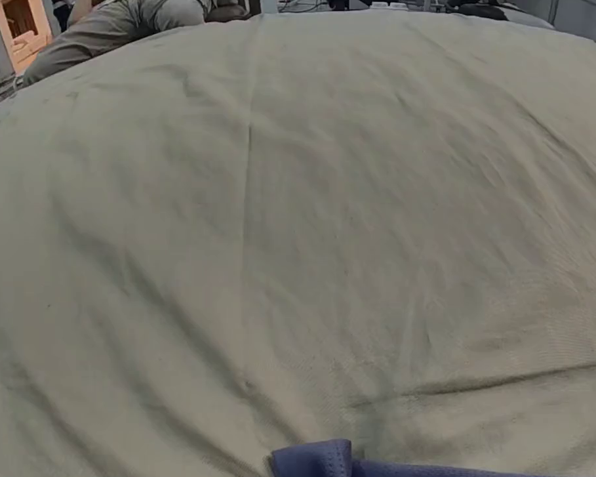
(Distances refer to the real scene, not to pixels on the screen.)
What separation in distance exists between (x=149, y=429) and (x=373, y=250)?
105 mm

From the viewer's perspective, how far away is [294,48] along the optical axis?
40.4cm

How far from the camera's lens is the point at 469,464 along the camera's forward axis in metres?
0.082

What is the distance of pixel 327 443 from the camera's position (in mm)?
89

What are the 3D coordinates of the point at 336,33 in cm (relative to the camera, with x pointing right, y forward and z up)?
(4.3, 45.9, 27.7)

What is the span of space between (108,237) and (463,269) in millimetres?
165

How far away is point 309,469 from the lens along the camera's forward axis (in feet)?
0.283

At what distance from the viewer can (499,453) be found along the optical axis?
8.2cm

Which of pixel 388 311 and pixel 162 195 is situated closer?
pixel 388 311

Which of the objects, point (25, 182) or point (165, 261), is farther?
point (25, 182)

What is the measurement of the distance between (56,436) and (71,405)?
1.3cm

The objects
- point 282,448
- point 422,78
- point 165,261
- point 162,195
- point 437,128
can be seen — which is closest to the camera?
point 282,448

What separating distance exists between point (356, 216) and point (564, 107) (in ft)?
0.846

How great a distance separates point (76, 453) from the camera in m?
0.094

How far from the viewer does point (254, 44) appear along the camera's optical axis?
17.72 inches

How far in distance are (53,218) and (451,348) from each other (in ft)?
0.743

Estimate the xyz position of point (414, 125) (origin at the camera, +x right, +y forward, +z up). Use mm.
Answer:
(71, 228, 75)

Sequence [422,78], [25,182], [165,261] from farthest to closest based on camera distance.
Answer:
[422,78] → [25,182] → [165,261]

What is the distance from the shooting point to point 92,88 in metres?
0.441

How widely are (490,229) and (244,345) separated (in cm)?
11.5

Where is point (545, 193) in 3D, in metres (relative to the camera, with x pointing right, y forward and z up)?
(0.129, 0.170, 0.031)

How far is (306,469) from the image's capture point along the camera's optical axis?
0.283 ft

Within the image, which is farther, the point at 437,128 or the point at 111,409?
the point at 437,128
